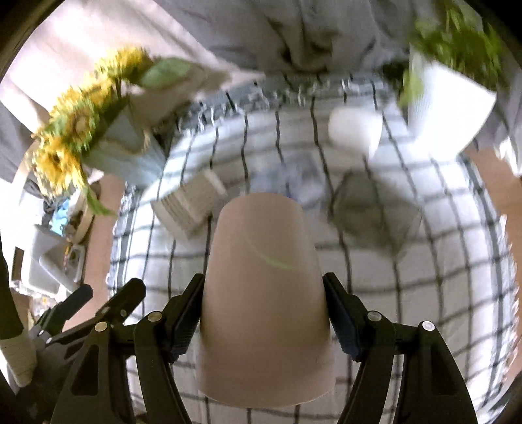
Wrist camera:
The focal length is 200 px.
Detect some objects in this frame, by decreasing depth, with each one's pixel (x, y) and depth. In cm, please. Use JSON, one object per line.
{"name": "white plant pot", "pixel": [126, 151], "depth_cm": 26.0}
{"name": "white cup", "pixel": [358, 130], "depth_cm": 20.6}
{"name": "beige ribbed cup", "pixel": [266, 341], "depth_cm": 7.1}

